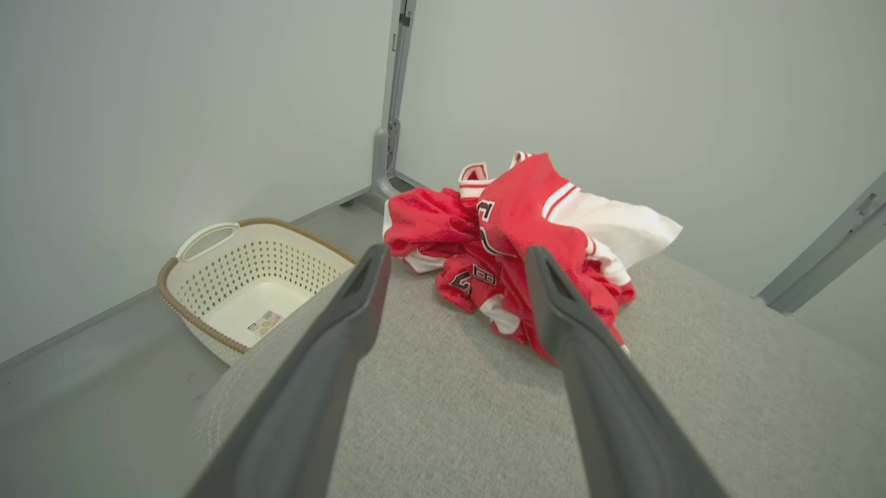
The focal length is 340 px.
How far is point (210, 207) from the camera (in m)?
0.581
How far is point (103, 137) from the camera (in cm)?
41.0
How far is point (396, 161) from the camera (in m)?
1.044
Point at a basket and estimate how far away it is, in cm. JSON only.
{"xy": [242, 277], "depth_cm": 68.4}
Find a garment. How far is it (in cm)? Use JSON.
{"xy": [512, 243], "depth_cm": 22.7}
